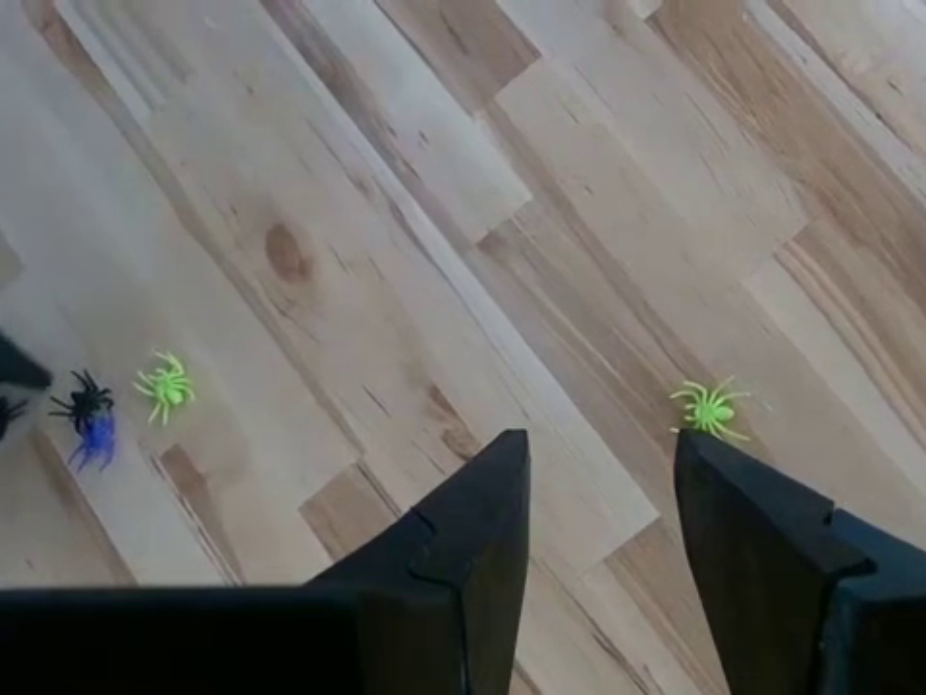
Determine the left-right offset of the small black spider seen at (x=91, y=402) from the fingertips. (in millimeters) A rough figure will do.
Answer:
241 millimeters to the left
what depth is the small yellow-green plastic spider seen at (x=164, y=385) at
(in millimeters) A rough figure will do.
Answer:
305 millimeters
How far is the small yellow-green plastic spider seen at (x=164, y=385) laterally from where the fingertips are? (in millimeters) A rough figure will do.
Answer:
200 millimeters to the left
How far off is the small black spider seen at (x=91, y=402) from whoever took this picture? (in millimeters) A rough figure will do.
Answer:
312 millimeters
